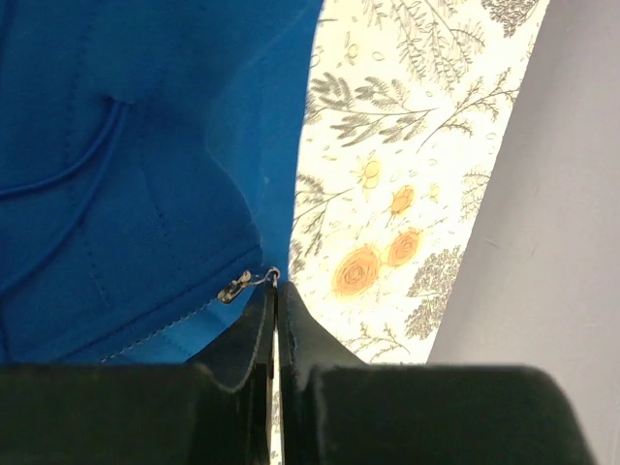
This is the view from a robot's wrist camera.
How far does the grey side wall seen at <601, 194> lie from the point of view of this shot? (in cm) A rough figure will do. 28 cm
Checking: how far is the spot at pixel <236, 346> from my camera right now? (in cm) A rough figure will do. 9 cm
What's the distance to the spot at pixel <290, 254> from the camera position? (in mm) 243 mm
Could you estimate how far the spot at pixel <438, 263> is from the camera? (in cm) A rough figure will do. 33 cm
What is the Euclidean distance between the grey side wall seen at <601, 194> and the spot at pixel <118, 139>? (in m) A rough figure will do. 0.29 m
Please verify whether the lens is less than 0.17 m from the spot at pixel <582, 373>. no
